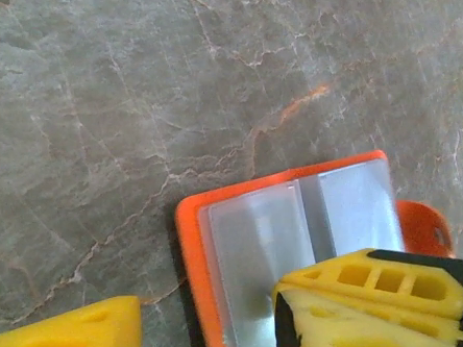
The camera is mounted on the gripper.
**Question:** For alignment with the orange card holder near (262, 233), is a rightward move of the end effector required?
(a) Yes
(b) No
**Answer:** a

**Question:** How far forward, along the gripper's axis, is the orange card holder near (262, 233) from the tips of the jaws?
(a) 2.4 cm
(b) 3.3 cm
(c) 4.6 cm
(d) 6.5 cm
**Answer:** d

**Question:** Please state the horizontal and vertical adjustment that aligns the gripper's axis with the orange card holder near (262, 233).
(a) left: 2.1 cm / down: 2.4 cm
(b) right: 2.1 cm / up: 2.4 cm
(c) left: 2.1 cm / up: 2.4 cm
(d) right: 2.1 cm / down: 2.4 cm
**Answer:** d

